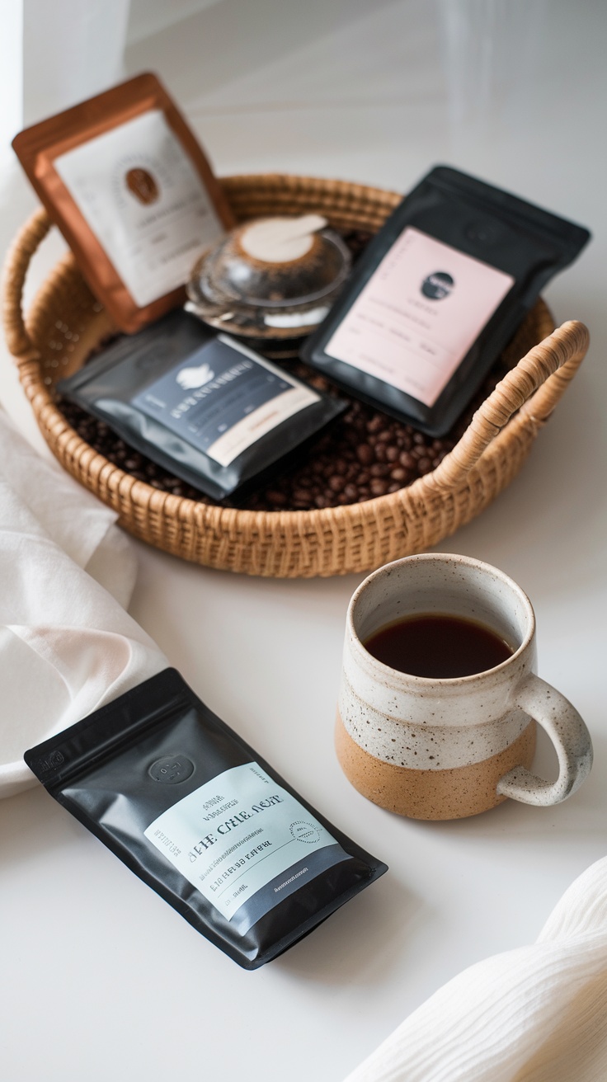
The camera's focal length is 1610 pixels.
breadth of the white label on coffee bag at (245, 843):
7 cm
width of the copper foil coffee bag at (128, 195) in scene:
10 cm
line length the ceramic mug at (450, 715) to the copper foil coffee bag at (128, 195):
43 cm
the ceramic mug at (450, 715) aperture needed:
11 cm
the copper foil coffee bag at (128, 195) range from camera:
95 cm
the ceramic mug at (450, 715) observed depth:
66 cm
